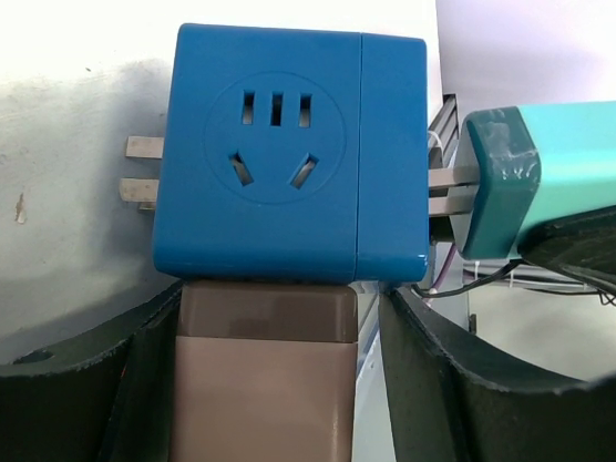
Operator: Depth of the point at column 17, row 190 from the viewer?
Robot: Maybe 9.7 cm.
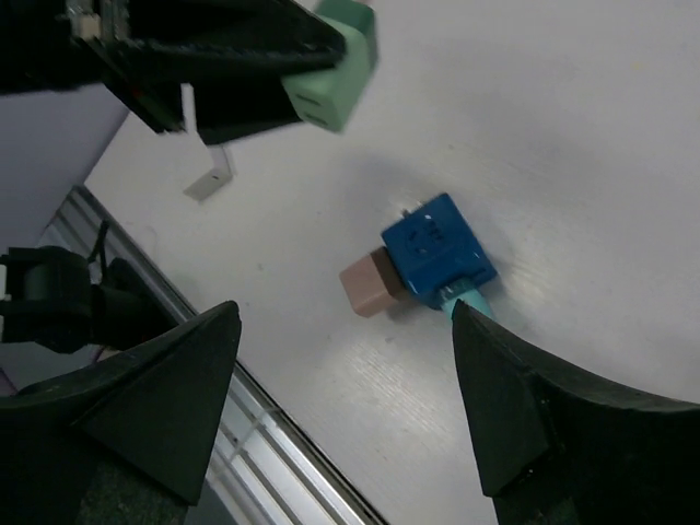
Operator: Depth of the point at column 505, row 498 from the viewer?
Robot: Maybe 9.5 cm.
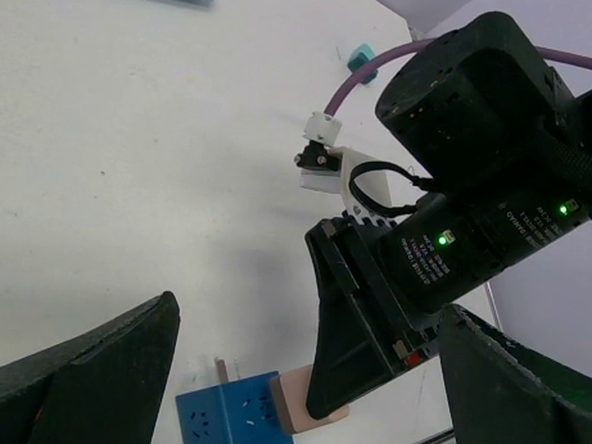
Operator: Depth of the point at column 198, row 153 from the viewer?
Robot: Maybe 48.8 cm.
